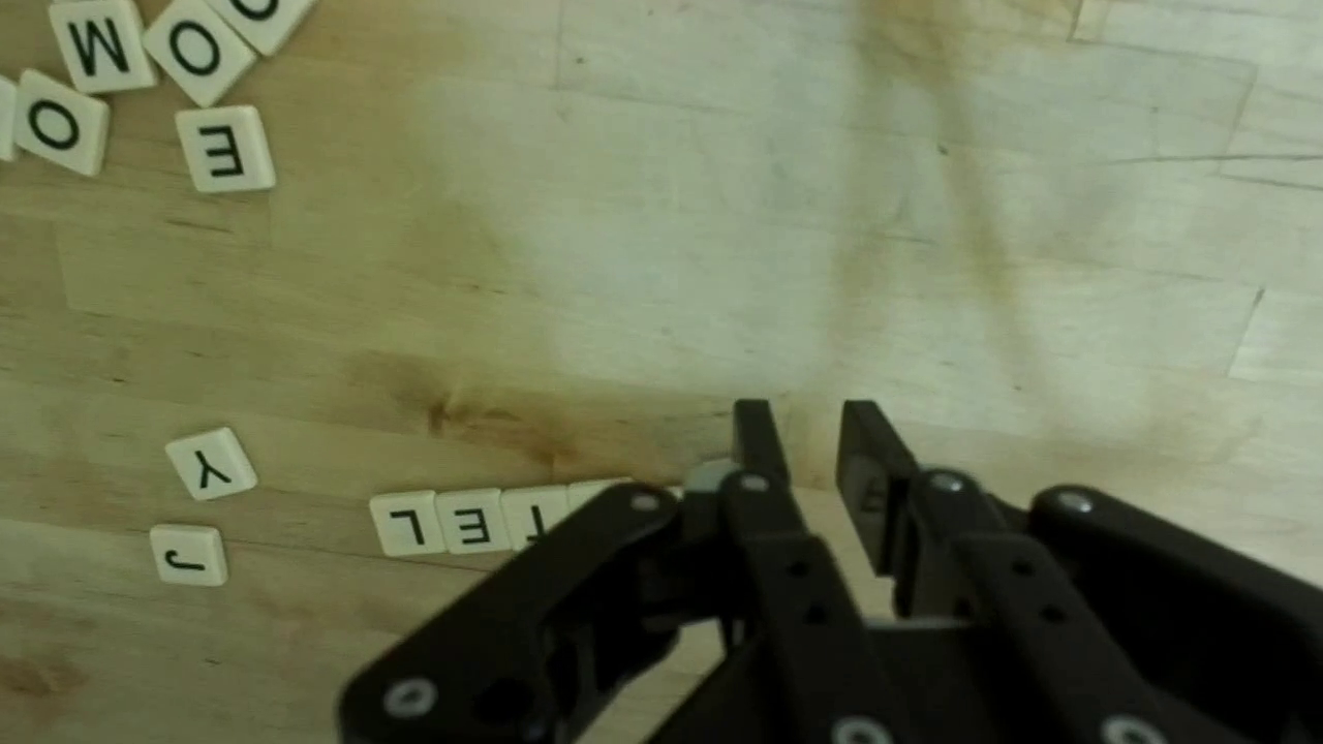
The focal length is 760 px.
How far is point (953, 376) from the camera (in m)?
0.19
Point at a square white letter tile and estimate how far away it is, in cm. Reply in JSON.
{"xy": [406, 520], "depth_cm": 21.5}
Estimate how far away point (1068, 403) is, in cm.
19.3
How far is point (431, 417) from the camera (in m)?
0.20
